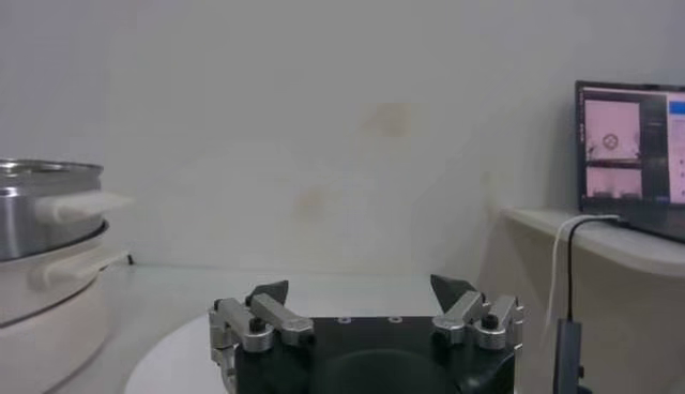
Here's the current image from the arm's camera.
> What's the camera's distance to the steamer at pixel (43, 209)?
12.7 inches
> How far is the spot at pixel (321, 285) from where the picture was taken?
26.5 inches
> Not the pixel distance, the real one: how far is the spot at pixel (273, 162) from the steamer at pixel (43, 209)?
16.4 inches
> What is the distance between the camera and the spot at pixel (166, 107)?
27.4 inches
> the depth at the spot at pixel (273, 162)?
27.8 inches
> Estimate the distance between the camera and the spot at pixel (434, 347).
5.7 inches
